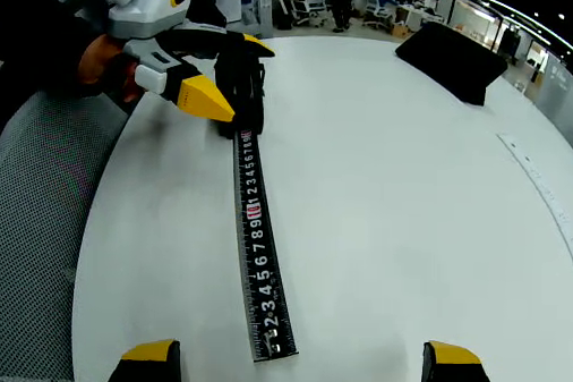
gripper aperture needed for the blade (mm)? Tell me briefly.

The span of the blade from edge to edge is 24 mm.

